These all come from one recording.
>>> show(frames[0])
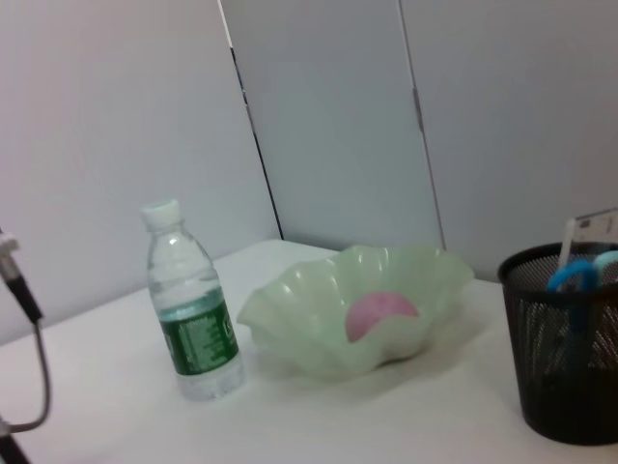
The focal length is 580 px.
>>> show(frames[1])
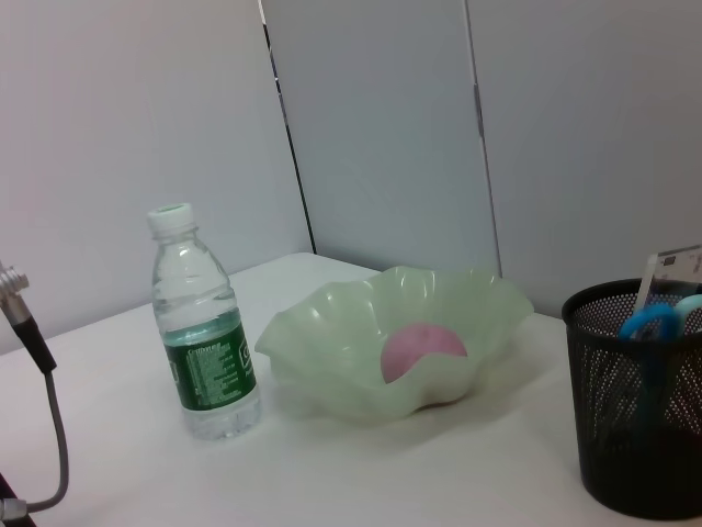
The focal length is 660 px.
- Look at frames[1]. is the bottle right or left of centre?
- left
